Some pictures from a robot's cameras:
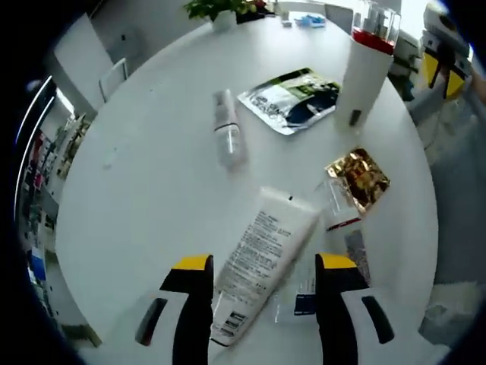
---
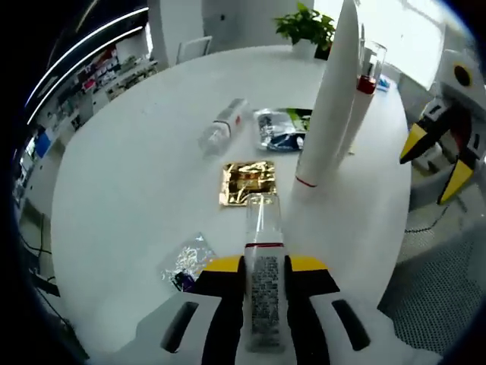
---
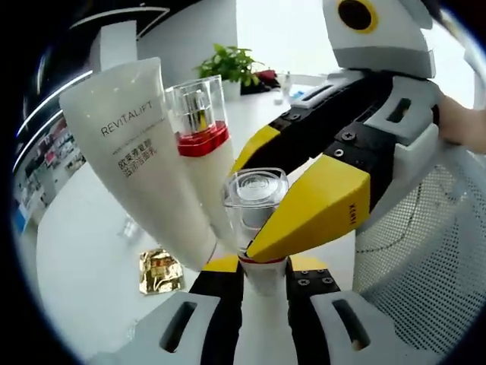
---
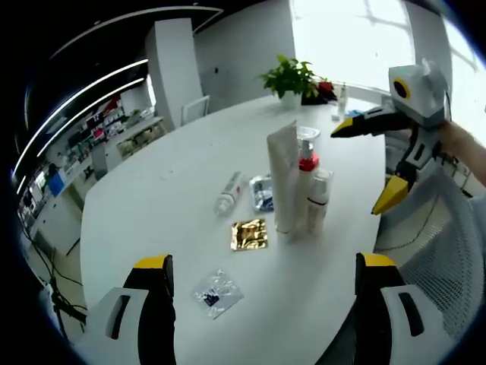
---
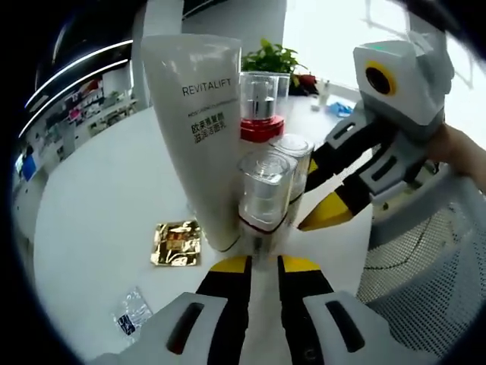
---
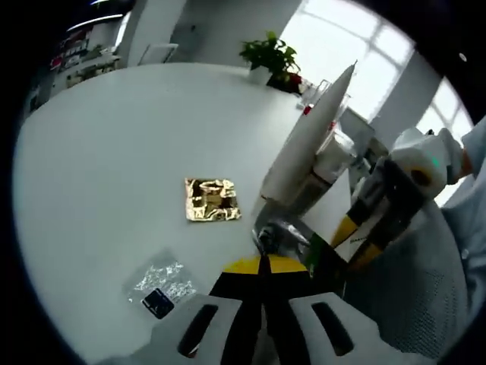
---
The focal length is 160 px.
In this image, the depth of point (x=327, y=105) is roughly 0.095 m.
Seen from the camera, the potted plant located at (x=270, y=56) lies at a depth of 0.699 m.
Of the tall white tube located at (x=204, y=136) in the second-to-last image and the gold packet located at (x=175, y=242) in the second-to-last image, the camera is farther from the gold packet.
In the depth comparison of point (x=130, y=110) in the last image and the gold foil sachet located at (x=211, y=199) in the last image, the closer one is the gold foil sachet located at (x=211, y=199) in the last image.
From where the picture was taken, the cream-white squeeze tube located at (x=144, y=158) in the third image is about 0.063 m away.
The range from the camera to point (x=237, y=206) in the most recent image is 0.189 m.
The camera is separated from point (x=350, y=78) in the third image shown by 0.077 m.
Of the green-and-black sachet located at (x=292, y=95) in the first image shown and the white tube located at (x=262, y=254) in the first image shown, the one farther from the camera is the green-and-black sachet.
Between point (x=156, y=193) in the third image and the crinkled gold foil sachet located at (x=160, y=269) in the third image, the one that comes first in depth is point (x=156, y=193) in the third image.
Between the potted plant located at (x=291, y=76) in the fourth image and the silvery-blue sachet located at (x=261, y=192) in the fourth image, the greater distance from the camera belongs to the potted plant.
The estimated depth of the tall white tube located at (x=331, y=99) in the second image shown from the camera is 0.076 m.
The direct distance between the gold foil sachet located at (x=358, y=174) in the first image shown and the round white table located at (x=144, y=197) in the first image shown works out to 0.273 m.
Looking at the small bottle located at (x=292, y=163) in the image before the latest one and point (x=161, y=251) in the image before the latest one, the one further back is point (x=161, y=251) in the image before the latest one.
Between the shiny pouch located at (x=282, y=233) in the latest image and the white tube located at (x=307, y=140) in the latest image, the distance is 0.083 m.
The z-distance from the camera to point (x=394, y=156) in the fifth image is 0.088 m.
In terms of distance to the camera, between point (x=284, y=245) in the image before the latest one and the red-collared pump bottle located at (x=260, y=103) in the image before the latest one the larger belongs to point (x=284, y=245) in the image before the latest one.
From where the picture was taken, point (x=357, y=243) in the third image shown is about 0.184 m away.
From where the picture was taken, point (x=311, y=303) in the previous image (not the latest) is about 0.053 m away.
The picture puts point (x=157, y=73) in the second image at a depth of 0.609 m.
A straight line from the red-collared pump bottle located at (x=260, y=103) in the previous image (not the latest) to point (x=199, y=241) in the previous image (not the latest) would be 0.159 m long.
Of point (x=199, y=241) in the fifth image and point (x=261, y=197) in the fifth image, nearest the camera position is point (x=261, y=197) in the fifth image.
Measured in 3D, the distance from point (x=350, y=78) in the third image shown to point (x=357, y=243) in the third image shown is 0.199 m.
